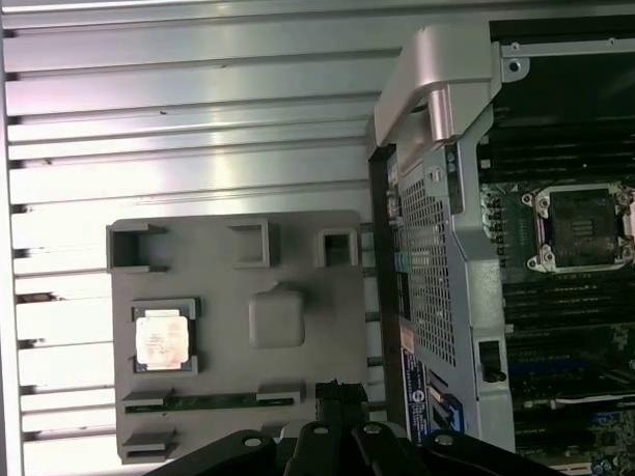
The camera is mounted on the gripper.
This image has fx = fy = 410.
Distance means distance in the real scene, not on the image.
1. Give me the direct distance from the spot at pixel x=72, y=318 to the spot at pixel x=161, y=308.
around 9 centimetres
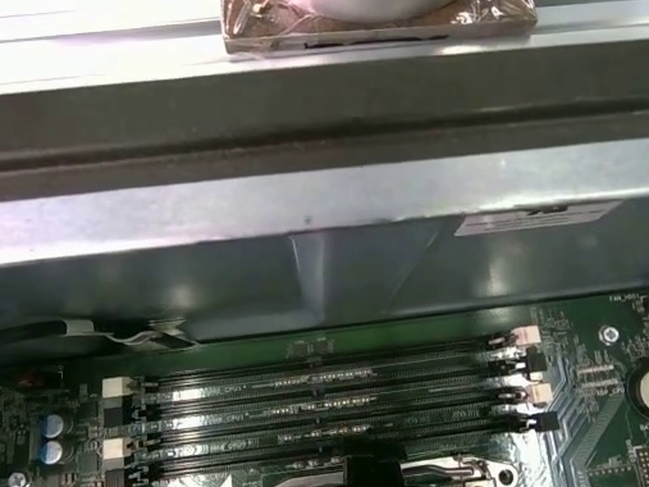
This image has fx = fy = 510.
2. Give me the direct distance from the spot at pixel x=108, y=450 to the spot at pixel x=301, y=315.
around 8 centimetres
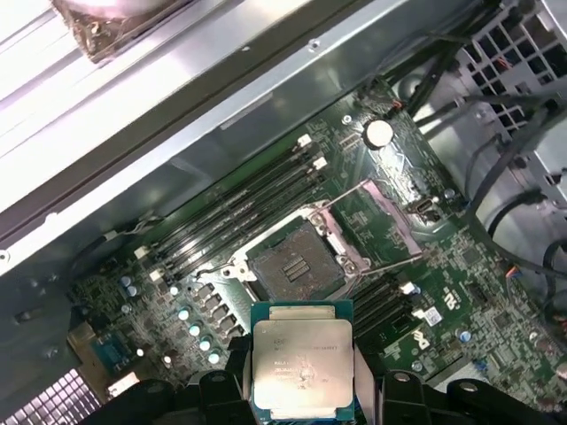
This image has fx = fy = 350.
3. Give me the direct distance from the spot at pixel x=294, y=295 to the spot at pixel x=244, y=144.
around 12 centimetres
